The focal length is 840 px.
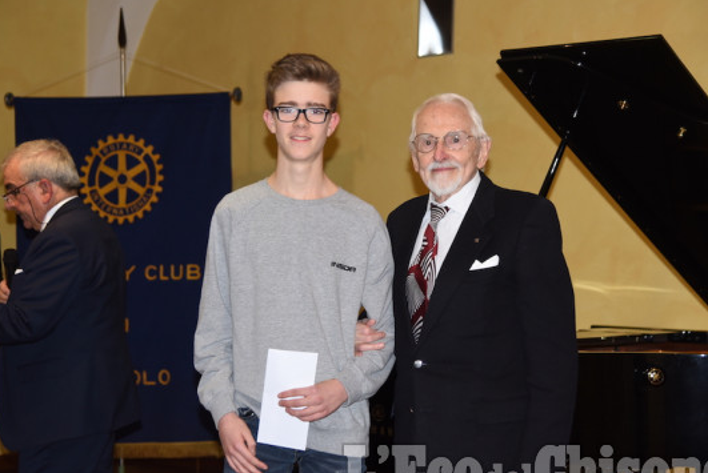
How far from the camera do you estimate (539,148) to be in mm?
4332

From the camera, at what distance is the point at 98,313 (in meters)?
2.88

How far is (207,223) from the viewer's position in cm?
476

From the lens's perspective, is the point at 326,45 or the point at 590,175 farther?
the point at 326,45

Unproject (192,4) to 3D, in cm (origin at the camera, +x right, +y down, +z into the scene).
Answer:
(-110, -159, 575)

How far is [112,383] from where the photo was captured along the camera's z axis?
9.42ft

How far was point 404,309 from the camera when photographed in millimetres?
2108

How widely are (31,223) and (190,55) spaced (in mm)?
2853

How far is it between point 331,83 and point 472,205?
0.46 m

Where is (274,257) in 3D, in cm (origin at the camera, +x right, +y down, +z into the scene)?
(-18, 5, 194)

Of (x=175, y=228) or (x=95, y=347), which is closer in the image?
(x=95, y=347)

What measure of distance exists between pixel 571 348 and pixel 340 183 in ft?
10.6

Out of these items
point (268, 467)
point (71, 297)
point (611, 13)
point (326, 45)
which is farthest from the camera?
point (326, 45)

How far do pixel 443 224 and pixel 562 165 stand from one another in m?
2.30

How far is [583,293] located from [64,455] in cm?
260

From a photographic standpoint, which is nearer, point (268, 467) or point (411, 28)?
point (268, 467)

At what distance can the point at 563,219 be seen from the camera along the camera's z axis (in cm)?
426

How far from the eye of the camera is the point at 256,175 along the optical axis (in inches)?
215

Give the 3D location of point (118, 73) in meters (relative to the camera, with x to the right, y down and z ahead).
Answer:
(-1.68, -1.16, 5.99)

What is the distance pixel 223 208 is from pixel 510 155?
2.70m

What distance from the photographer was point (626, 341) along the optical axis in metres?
3.48

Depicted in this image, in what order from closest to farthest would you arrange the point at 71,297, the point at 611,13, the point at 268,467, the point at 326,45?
the point at 268,467 → the point at 71,297 → the point at 611,13 → the point at 326,45

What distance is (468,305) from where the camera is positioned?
1.99 m
